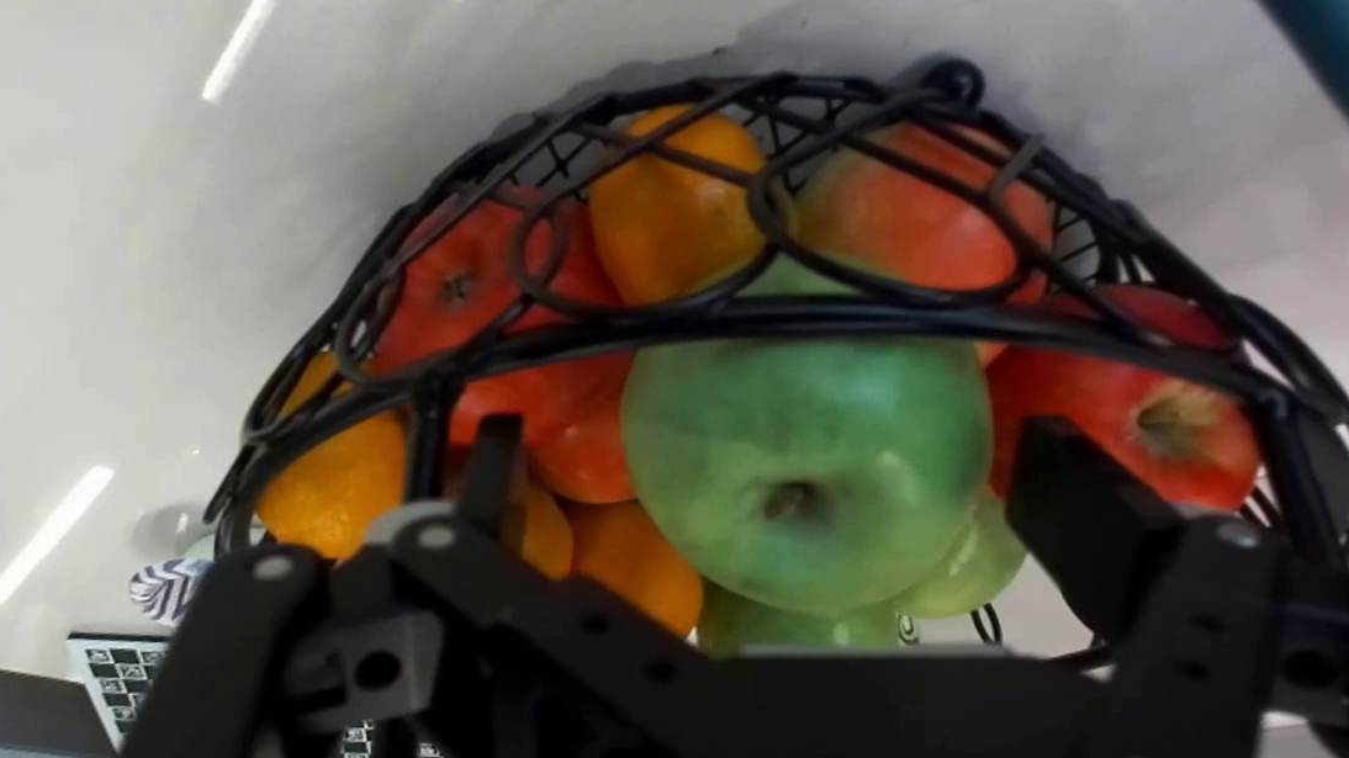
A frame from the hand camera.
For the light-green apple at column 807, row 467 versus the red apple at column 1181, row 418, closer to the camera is the light-green apple.
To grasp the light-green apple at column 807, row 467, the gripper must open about seven centimetres.
